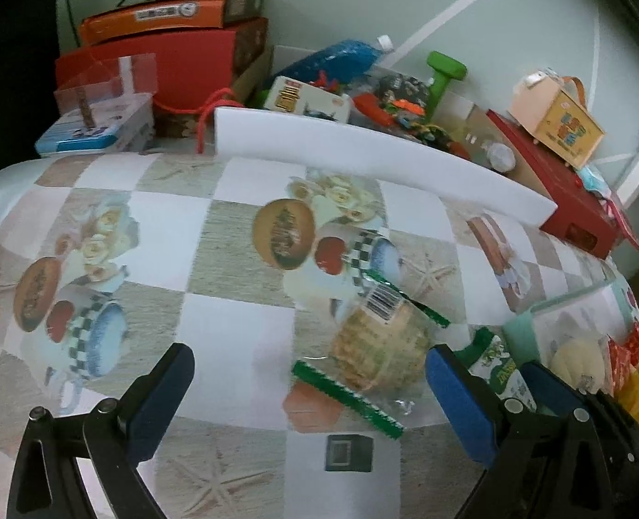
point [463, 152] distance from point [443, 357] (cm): 38.2
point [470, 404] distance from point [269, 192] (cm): 17.4
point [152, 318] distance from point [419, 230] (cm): 19.1
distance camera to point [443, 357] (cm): 9.6
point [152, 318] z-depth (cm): 13.1
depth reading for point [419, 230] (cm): 20.7
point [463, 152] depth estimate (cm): 37.1
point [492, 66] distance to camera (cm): 38.0
